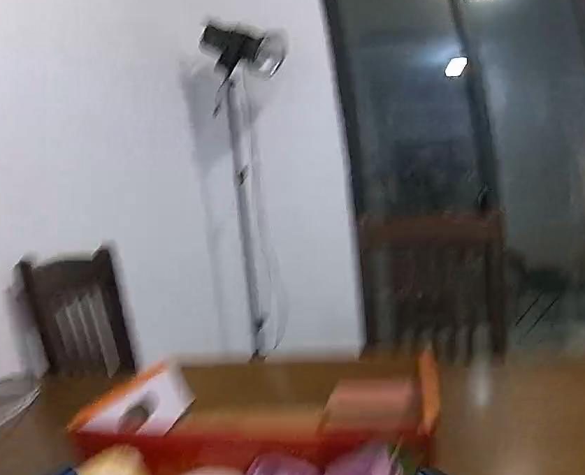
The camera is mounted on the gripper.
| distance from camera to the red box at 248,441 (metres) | 0.38 |
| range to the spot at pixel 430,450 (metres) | 0.36 |
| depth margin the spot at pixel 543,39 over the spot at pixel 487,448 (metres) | 1.50 |
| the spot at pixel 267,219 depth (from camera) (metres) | 2.09 |
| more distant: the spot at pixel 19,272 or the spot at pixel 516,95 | spot at pixel 516,95 |
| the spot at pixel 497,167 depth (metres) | 2.01 |
